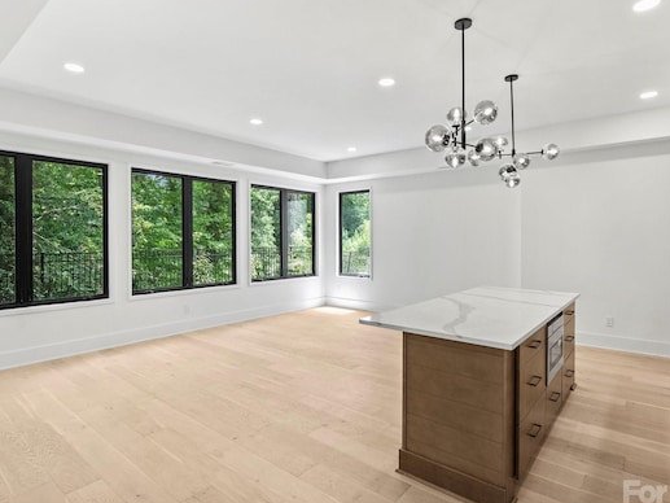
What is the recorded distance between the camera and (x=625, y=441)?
2.70 metres

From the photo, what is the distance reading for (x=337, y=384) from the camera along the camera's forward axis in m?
3.81

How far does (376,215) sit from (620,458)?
17.8ft

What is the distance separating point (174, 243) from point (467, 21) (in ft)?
16.0

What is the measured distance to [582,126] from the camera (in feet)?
15.7

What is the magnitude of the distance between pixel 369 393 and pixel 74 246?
4.03 meters

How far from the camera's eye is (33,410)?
3.29 metres

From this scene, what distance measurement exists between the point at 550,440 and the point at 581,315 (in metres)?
2.99

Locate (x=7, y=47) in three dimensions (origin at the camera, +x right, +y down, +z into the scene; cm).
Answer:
(-206, -129, 247)

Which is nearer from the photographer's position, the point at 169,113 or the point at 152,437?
the point at 152,437

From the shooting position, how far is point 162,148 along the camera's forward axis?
5060 mm

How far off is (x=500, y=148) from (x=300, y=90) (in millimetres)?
2046

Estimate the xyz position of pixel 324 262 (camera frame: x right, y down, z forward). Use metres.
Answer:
(-0.21, 0.23, 8.36)

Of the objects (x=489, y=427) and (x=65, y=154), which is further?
(x=65, y=154)

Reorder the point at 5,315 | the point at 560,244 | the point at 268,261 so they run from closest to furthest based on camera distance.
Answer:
1. the point at 5,315
2. the point at 560,244
3. the point at 268,261

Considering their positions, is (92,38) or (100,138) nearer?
(92,38)

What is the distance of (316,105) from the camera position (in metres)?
4.35

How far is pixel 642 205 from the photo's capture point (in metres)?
4.65

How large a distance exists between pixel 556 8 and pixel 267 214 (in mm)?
5623

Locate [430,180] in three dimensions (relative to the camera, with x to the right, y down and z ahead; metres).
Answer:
(1.67, -1.23, 6.69)

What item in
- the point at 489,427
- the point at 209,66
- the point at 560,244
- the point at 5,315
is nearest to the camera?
the point at 489,427

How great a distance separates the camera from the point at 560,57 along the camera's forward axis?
3.11 metres

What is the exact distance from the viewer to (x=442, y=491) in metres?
2.16
